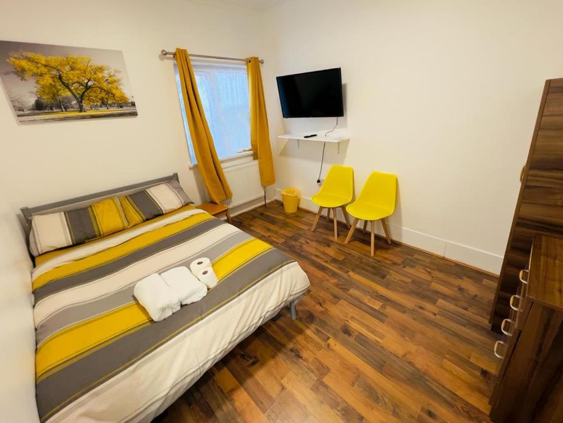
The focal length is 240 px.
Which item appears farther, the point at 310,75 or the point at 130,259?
the point at 310,75

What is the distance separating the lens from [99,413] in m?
0.99

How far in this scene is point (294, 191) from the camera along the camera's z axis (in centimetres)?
367

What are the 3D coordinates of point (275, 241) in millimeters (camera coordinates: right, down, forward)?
(-66, 354, 2967)

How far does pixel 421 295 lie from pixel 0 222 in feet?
9.74

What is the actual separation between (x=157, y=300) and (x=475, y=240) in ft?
8.36

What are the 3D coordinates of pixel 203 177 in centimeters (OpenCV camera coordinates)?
(-94, -42, 299)

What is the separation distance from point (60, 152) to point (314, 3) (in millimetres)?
2909

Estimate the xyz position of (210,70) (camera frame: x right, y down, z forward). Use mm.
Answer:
(-863, -1735, 2958)

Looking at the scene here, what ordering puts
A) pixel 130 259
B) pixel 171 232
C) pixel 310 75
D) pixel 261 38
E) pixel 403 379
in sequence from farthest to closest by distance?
pixel 261 38 → pixel 310 75 → pixel 171 232 → pixel 130 259 → pixel 403 379

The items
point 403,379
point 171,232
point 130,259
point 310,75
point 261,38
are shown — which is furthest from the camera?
point 261,38

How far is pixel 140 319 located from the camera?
4.29 feet

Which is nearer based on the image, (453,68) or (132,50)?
(453,68)

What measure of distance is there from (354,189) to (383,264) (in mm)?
968

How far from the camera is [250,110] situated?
3.30 meters

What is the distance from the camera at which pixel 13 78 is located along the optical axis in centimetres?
188

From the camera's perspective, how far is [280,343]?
1731 mm

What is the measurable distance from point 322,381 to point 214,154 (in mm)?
2516

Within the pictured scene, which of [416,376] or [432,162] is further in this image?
[432,162]

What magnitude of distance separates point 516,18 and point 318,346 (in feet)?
8.45

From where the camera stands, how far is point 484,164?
193 cm

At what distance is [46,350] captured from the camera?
1176 millimetres

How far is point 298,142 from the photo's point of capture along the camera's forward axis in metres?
3.38
